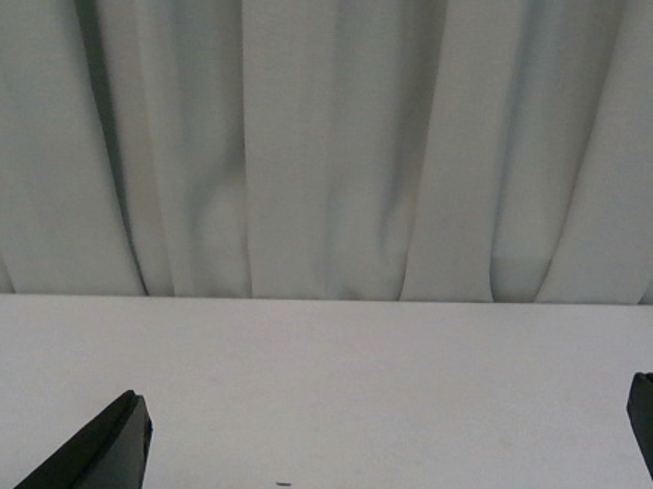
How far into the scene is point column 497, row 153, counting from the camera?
47.1 centimeters
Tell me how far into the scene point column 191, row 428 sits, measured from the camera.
44.7 centimeters
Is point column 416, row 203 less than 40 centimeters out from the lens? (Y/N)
N
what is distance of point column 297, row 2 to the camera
41.5 centimeters
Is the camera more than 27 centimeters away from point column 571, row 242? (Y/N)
Y
